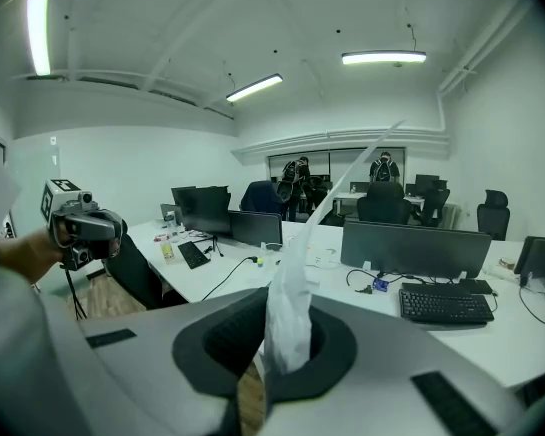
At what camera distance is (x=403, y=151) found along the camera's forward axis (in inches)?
104.72

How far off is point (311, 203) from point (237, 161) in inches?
102.31

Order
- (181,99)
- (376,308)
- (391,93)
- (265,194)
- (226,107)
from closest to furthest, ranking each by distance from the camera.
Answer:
(376,308) → (265,194) → (391,93) → (181,99) → (226,107)

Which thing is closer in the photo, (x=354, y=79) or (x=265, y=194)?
(x=265, y=194)

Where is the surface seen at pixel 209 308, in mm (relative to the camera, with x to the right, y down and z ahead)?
(-32, 46, 68)

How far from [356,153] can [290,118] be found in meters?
1.835

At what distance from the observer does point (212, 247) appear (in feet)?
3.582

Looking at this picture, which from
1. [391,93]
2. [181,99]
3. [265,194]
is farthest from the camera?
[181,99]

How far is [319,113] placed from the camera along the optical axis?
2.953 m

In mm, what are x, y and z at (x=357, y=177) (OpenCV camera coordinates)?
(2084, -974, 3361)

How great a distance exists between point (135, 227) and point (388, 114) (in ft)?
16.072

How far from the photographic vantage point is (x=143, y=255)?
988 millimetres

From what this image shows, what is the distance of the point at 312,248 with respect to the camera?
3.279ft

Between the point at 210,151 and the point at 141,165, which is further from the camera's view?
the point at 210,151

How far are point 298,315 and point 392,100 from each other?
4012mm

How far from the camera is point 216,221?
1.039 meters

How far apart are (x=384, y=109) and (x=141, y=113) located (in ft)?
16.110

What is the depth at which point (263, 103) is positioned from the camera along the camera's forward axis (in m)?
3.504

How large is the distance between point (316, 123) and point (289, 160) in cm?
125.0

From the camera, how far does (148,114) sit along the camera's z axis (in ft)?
7.018

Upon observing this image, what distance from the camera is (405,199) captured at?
1143 millimetres

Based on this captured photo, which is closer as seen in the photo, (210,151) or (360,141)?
(360,141)

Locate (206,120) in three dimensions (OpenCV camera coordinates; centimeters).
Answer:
(-172.9, -254.6, 333.6)
